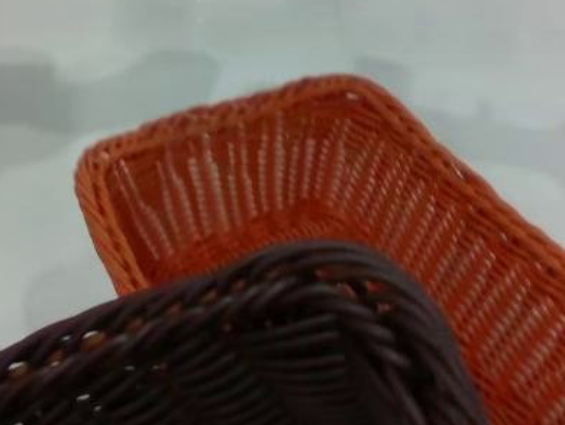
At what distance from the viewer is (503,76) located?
2.331ft

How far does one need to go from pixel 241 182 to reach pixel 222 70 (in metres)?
0.185

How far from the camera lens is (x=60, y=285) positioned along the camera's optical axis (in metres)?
0.509

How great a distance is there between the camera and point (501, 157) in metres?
0.632

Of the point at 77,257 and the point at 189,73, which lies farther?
the point at 189,73

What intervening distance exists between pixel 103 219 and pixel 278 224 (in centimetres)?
14.1

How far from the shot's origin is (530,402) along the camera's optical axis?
17.39 inches

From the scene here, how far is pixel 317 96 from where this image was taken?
525 mm

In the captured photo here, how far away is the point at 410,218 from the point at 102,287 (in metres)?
0.183

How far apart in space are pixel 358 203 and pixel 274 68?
194 mm

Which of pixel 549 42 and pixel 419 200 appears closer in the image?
pixel 419 200

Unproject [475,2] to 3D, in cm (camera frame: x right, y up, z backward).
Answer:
(17.4, 19.0, -79.6)

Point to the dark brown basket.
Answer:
(194,405)

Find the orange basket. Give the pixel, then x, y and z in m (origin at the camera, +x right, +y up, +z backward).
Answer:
[368, 203], at (0.052, 0.005, -0.534)

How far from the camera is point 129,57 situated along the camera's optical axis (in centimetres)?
68.8

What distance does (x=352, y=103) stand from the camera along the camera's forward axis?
0.530m

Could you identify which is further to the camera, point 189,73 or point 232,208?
point 189,73

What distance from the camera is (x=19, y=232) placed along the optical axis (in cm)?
53.8

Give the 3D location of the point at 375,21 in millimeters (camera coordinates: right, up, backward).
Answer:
(81, 166, -758)
